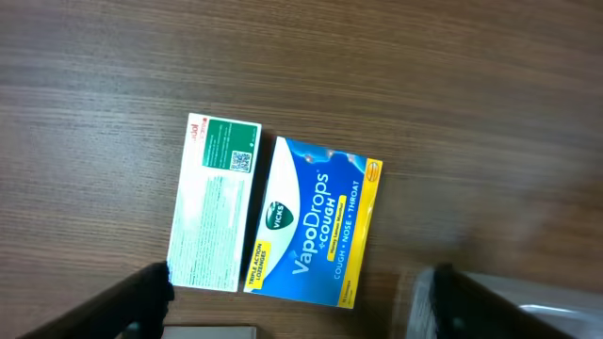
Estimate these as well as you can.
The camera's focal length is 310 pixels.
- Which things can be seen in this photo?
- A blue Vicks VapoDrops box, a white box with a green panel, part of a grey object, part of a pale grey-white object and two blurry dark gripper tips are on or above a dark wooden surface.
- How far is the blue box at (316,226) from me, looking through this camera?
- The z-distance from the camera to the blue box at (316,226) is 8.5 inches.
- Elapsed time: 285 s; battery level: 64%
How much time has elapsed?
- 285 s
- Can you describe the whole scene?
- A camera looks down on a dark brown wood-grain surface where a white box with a green panel lies beside a blue, white and yellow box of Vicks VapoDrops. Blurry dark gripper tips reach in from the bottom, and parts of a grey object and a pale grey-white object show along the lower edge. The upper part of the surface is empty.
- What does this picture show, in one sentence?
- It shows two small boxes side by side on a dark wood-grain surface, with blurry dark gripper tips at the lower edge.
